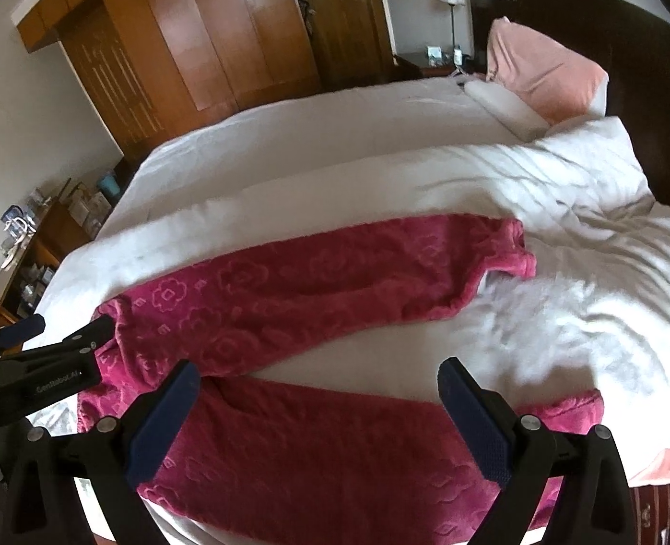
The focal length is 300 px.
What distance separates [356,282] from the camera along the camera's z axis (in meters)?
0.468

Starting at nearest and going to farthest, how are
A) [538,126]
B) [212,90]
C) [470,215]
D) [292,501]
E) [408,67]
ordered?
[292,501]
[470,215]
[538,126]
[408,67]
[212,90]

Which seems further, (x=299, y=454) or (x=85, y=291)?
(x=85, y=291)

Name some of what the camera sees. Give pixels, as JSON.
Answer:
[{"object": "white duvet", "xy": [584, 233]}, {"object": "dark headboard", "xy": [656, 60]}]

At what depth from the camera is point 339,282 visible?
1.559 ft

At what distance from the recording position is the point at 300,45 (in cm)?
219.2

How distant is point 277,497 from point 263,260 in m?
0.390

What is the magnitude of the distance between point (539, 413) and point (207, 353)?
1.552 ft

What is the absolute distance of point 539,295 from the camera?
36.6 cm

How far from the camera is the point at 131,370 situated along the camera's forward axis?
1.357ft

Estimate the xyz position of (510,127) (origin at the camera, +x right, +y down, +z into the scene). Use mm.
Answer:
(683, -559, 903)

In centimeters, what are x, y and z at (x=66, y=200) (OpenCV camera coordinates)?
(-261.3, -74.0, 197.2)

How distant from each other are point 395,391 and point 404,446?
0.079m

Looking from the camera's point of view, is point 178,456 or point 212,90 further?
point 212,90

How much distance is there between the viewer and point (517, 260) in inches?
14.12

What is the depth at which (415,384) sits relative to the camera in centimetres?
37.5

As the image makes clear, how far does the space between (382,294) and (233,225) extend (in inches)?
13.79

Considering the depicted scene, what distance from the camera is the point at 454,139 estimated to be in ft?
3.010
